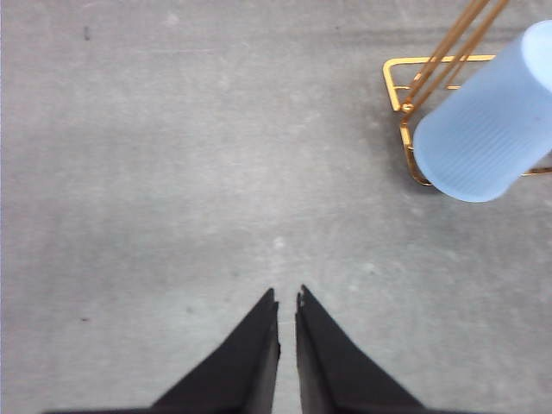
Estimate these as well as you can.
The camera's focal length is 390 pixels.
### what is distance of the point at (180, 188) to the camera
326 millimetres

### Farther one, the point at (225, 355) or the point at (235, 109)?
the point at (235, 109)

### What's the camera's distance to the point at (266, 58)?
378 millimetres

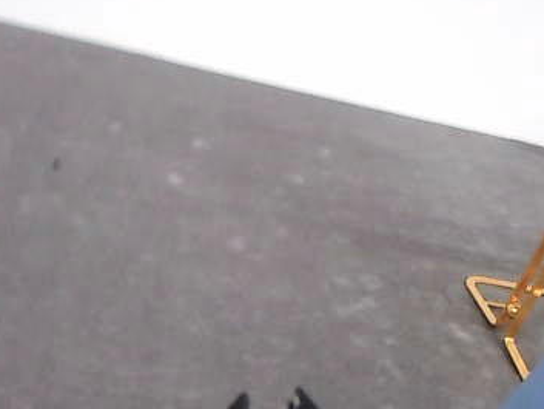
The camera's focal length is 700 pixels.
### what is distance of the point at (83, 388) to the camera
290 millimetres

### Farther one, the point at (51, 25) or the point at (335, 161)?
the point at (51, 25)

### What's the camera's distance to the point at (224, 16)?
710 millimetres

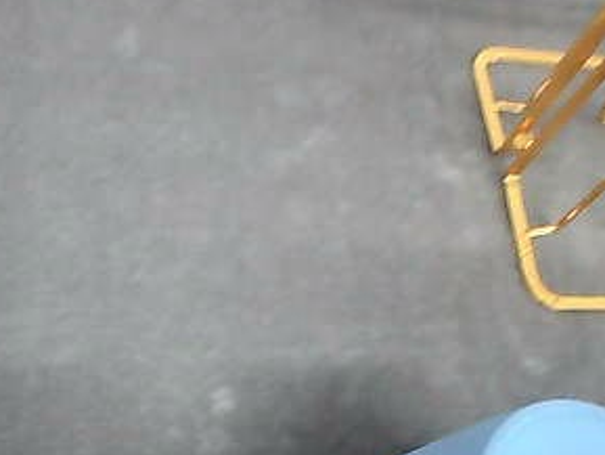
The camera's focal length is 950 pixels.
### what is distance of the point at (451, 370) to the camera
357 millimetres

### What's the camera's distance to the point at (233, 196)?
372 millimetres

